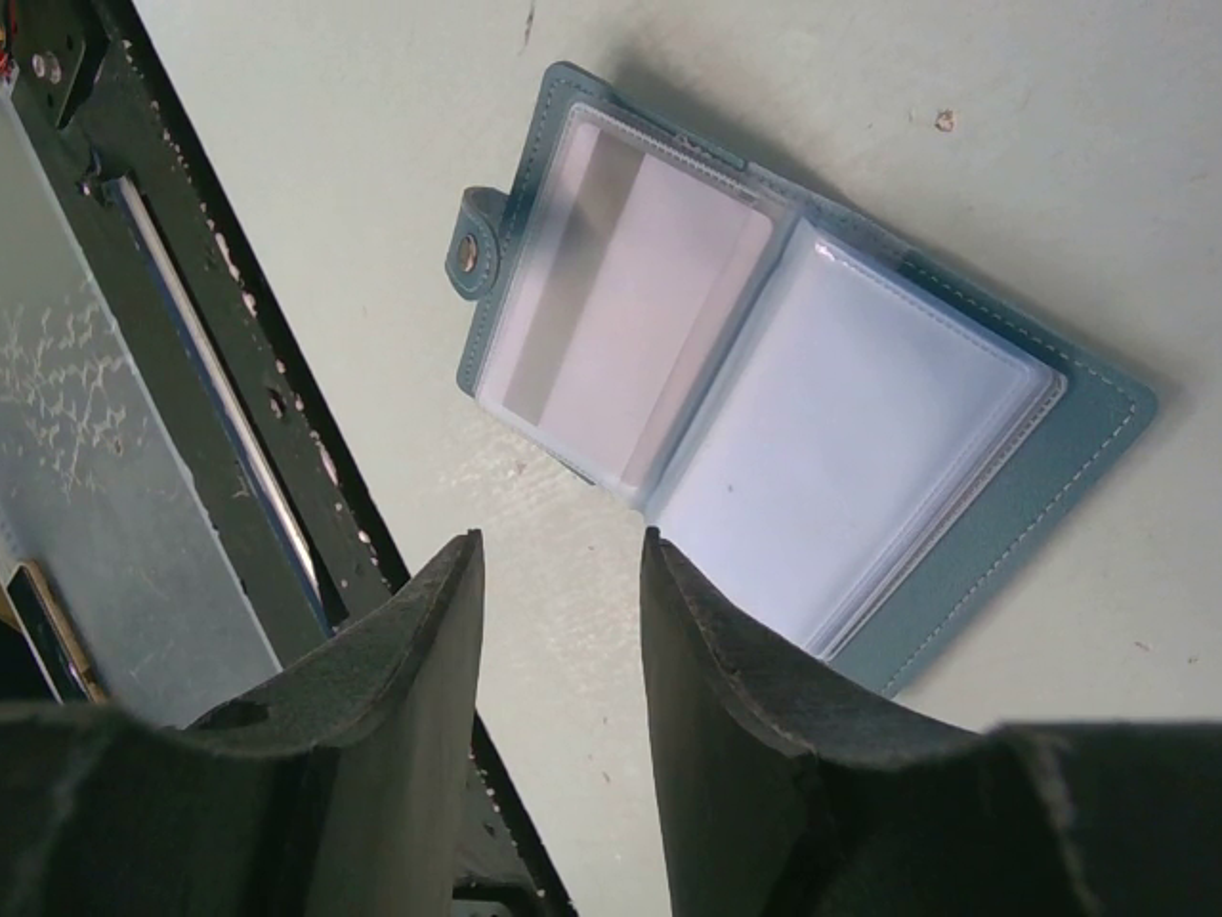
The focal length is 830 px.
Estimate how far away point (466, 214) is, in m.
0.212
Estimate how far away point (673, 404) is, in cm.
21.8
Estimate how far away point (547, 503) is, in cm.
27.9
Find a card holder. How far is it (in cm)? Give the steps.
Location: (850, 428)
Endpoints: (472, 191), (1028, 552)
Size in pixels = √((1028 - 472)² + (552 - 191)²) = 663 px
True size ≈ 16.4 cm
Depth = focal length · true size / size in pixels = 830 · 16.4 / 663 = 20.5 cm
